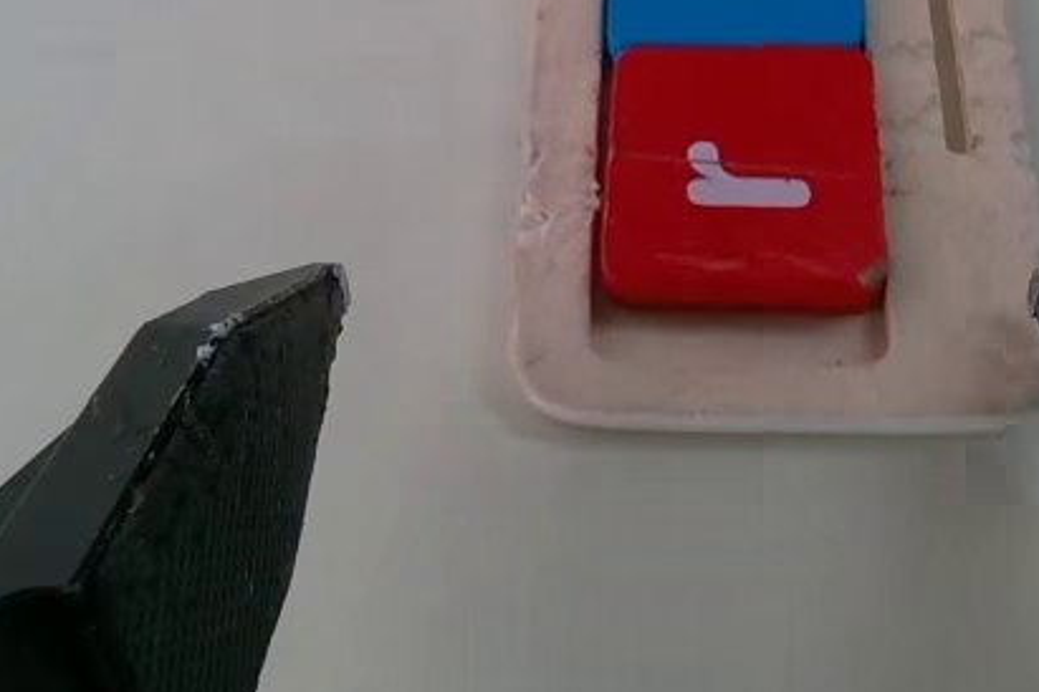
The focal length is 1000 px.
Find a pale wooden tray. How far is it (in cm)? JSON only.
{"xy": [946, 359], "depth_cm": 11.2}
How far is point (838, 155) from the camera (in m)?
0.117
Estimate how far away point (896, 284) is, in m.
0.115
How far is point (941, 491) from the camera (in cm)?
10.8
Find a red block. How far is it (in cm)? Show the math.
Location: (744, 170)
Edges: (605, 180), (881, 180)
Size in the image = 881 - 605 = 276 px
Physical size ≈ 3.2 cm
Distance = focal length * physical size / size in the image = 1000 * 3.2 / 276 = 11.6 cm
